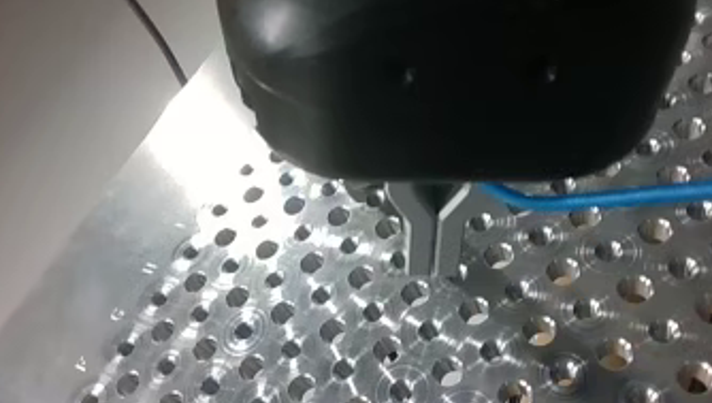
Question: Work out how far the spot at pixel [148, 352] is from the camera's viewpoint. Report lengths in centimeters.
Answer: 22.0

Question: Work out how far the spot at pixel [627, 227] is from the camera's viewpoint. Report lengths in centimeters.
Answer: 18.8

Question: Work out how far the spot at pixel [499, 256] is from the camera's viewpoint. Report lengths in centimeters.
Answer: 19.7

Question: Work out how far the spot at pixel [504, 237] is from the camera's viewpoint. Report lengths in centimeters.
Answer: 20.0

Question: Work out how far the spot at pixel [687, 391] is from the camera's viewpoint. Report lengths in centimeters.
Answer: 15.6

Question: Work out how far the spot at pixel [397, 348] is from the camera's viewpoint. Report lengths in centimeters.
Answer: 19.0

